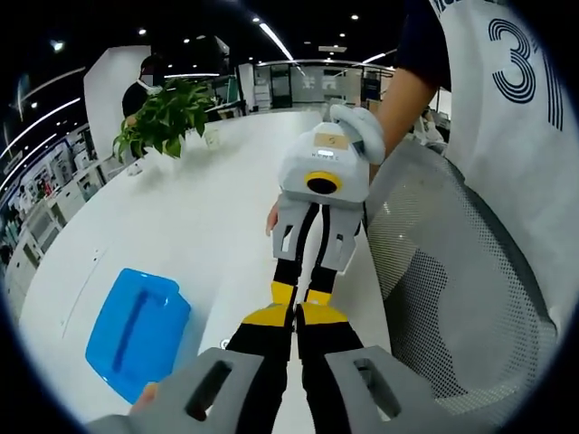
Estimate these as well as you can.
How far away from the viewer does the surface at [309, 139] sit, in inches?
I'd say 5.2 in.
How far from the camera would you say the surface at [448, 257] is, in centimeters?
Around 17.9 cm.
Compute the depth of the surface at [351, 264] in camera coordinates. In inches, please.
Roughly 10.3 in.
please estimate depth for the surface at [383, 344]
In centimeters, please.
It's 16.4 cm away.
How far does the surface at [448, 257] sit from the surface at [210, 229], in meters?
They're about 0.388 m apart.
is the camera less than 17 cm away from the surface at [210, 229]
no
